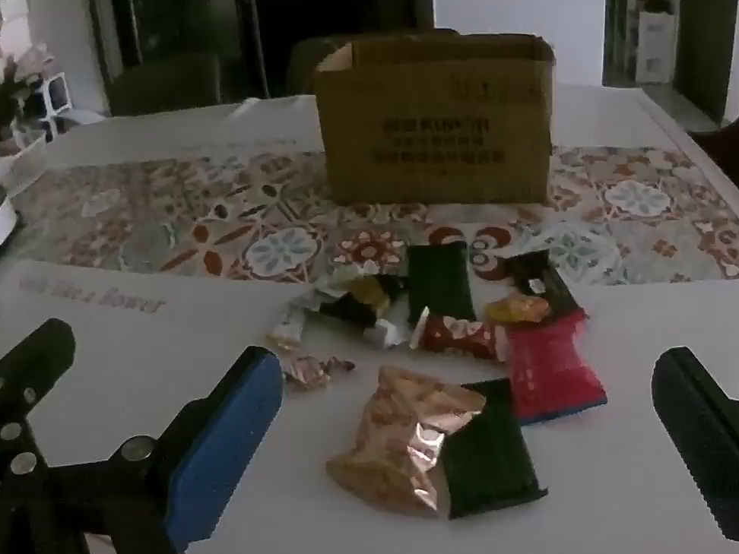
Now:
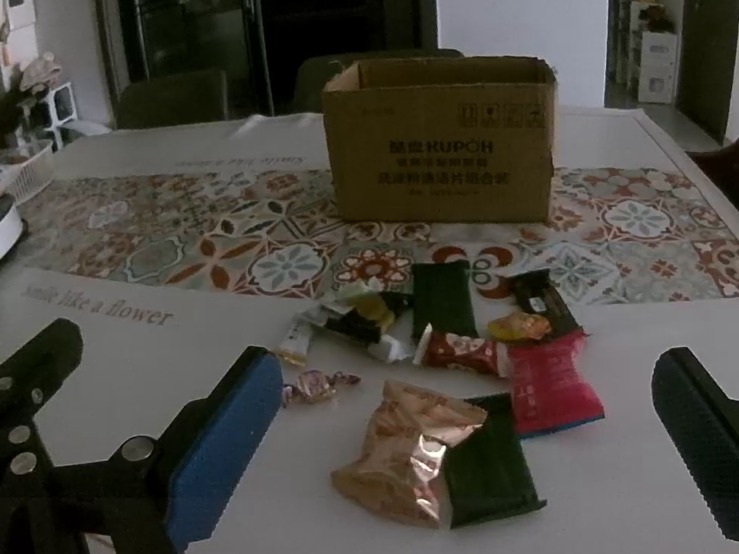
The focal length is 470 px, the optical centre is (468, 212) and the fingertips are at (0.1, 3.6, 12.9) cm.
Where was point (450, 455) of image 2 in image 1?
[448, 443]
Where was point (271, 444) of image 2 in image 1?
[269, 440]
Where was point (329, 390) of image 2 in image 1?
[324, 376]
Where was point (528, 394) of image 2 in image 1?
[528, 378]
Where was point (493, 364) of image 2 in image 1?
[492, 347]
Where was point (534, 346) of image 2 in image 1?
[533, 328]
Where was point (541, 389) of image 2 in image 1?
[541, 373]
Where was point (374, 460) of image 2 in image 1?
[370, 449]
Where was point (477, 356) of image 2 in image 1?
[474, 340]
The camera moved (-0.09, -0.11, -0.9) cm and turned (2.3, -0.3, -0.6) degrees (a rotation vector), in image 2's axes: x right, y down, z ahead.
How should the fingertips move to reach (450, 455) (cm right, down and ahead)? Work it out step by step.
Same point in image 1: (448, 443)
Lens distortion: too large to triangulate
Depth ~ 24.2 cm
Right of the camera ~ -1.0 cm
Down from the camera ~ 13.8 cm
From the fingertips = (right, down, depth) - fingertips = (-1.0, 13.8, 24.2) - (0.1, 3.6, 12.9) = (-1.1, 10.2, 11.3) cm
If I closed now, would that point be between the fingertips? no
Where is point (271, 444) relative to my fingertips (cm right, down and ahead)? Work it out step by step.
Same point in image 1: (269, 440)
Lens distortion: too large to triangulate
Depth ~ 25.3 cm
Right of the camera ~ -12.5 cm
Down from the camera ~ 14.7 cm
From the fingertips = (right, down, depth) - fingertips = (-12.5, 14.7, 25.3) - (0.1, 3.6, 12.9) = (-12.6, 11.1, 12.4) cm
If I closed now, would that point be between the fingertips? no
